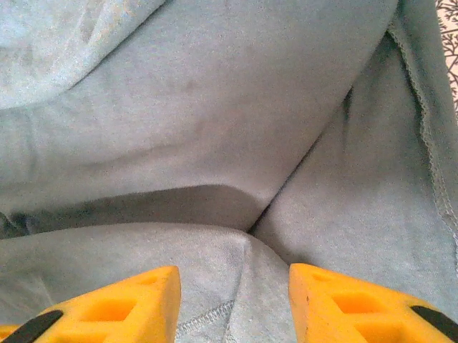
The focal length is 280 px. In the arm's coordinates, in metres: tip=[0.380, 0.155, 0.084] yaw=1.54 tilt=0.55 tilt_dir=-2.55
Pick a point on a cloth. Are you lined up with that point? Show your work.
Cloth: at (248, 138)
Spot straight below the gripper: (274, 233)
Gap right in the image ≈ -0.014 m
Gap up in the image ≈ 0.055 m
Image right, in the arm's axes = (cos(yaw), sin(yaw)) = (cos(1.54), sin(1.54)) = (0.031, 1.000)
Image up, in the arm's axes = (-sin(yaw), cos(yaw)) = (-1.000, 0.031)
Move = gap right × image right + gap up × image up = -0.014 × (0.031, 1.000) + 0.055 × (-1.000, 0.031) = (-0.055, -0.012) m
New position = tip + move = (0.380, 0.155) + (-0.055, -0.012) = (0.325, 0.143) m
Length of the move = √((-0.055)² + (-0.012)²) = 0.056 m
Lined up (within 0.02 m)? 0.056 ≥ 0.02, so no
